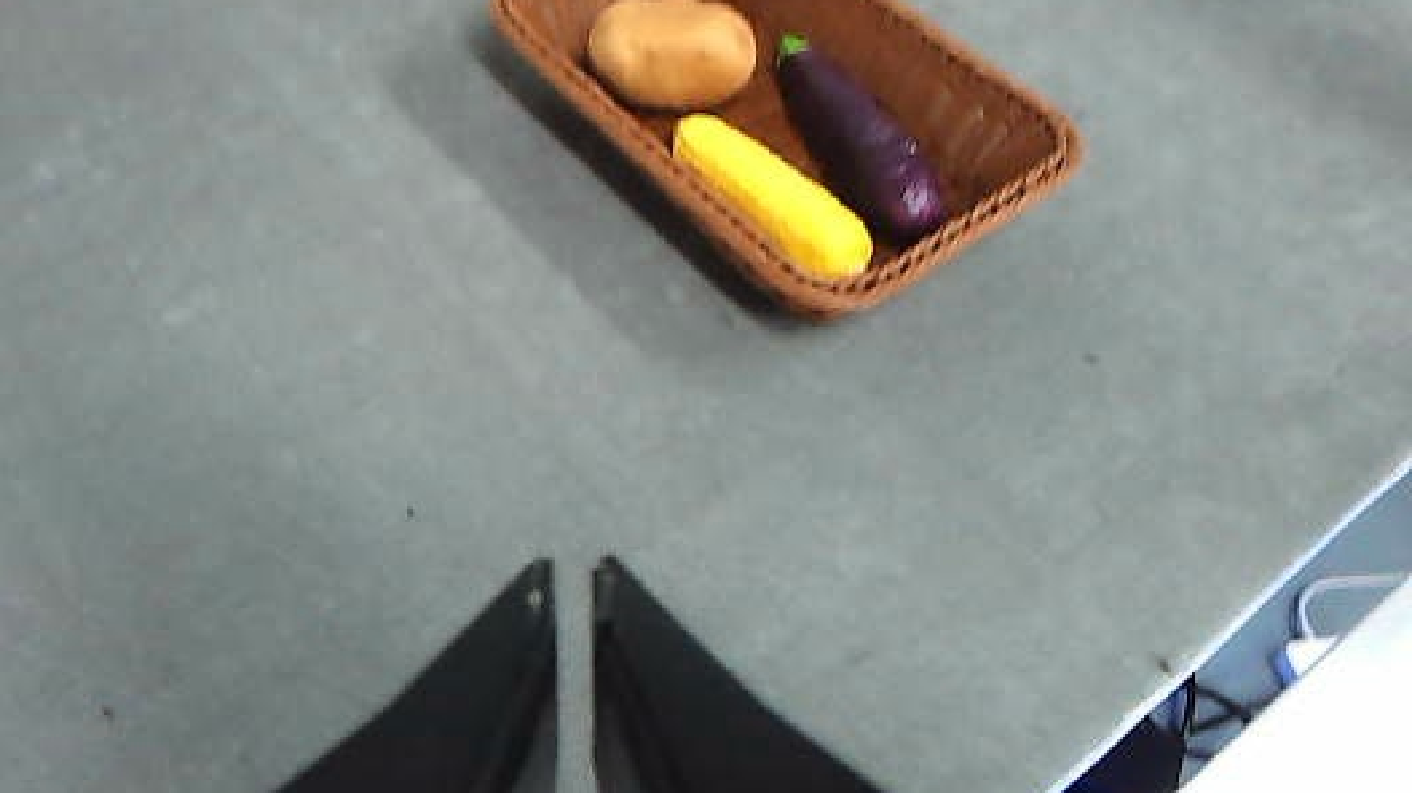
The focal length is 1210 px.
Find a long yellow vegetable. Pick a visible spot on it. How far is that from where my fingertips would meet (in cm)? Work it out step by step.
Where the fingertips would meet: pixel (574, 598), depth ≈ 13.3 cm
Long yellow vegetable: pixel (767, 191), depth ≈ 59.6 cm
Ahead = object depth − fingertip depth = 59.6 − 13.3 = 46.3 cm
Right of the fingertips ≈ 9.5 cm
Down from the fingertips ≈ -10.6 cm
Straight-line distance = √(ahead² + right² + down²) = √(46.3² + 9.5² + (-10.6)²) = 48.4 cm
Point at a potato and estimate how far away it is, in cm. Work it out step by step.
Pixel: (668, 49)
Opposite edges: (585, 54), (759, 54)
Apparent size = 759 − 585 = 174 px
Real size ≈ 9.8 cm
Depth = focal length × real size / apparent size = 1210 × 9.8 / 174 = 68.1 cm
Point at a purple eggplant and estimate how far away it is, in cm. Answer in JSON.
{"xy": [861, 143], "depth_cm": 64.7}
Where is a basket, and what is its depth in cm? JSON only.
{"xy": [949, 237], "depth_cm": 57.6}
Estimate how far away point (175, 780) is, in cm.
47.8
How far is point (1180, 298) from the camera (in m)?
0.634
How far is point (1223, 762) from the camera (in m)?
0.497
